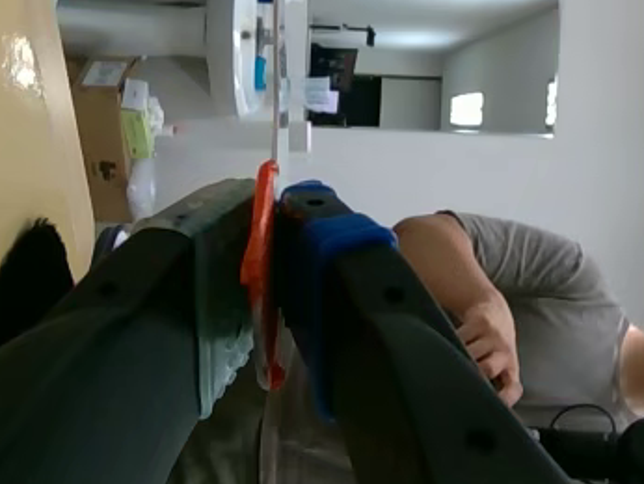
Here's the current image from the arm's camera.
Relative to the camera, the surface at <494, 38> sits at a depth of 2.597m.
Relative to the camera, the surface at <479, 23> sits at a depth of 2.587m.
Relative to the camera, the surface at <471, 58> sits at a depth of 2.618m.
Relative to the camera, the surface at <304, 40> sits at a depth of 2.450m.
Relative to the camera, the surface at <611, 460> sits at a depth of 0.987m.
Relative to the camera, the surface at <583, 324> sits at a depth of 1.075m.
